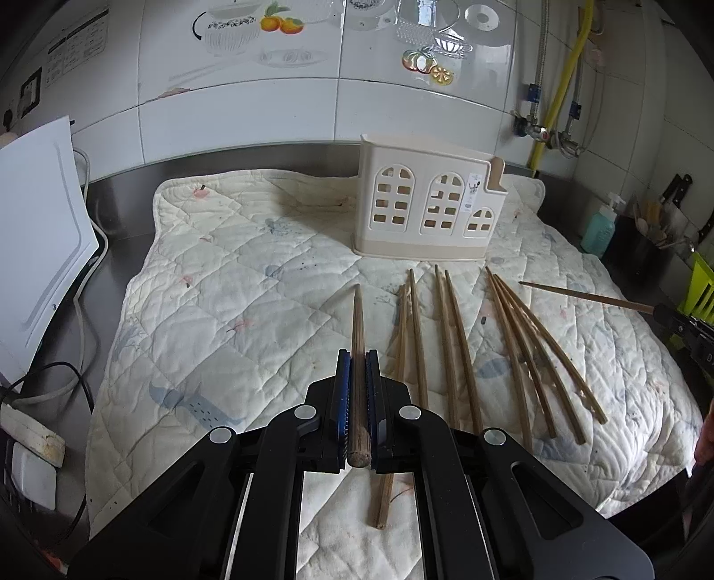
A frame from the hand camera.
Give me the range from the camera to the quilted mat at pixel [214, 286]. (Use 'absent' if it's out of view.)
About 27.4 centimetres.
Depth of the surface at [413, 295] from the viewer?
About 28.8 centimetres.
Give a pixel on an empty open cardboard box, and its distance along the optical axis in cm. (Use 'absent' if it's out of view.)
absent
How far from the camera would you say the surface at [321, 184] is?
About 39.5 centimetres.
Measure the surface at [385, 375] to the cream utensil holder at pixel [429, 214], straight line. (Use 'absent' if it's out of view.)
About 19.4 centimetres.
